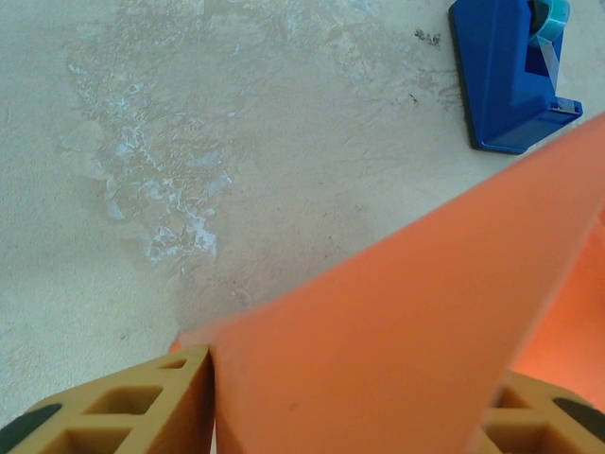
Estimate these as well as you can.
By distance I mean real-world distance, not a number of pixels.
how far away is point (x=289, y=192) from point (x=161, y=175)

3.3 in

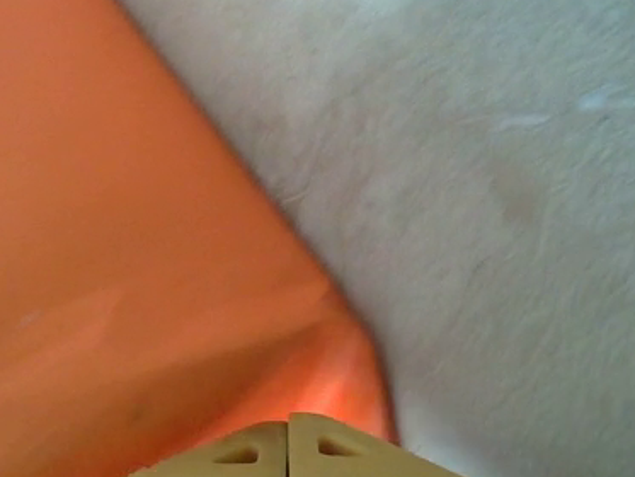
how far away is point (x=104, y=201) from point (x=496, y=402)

2.3 in

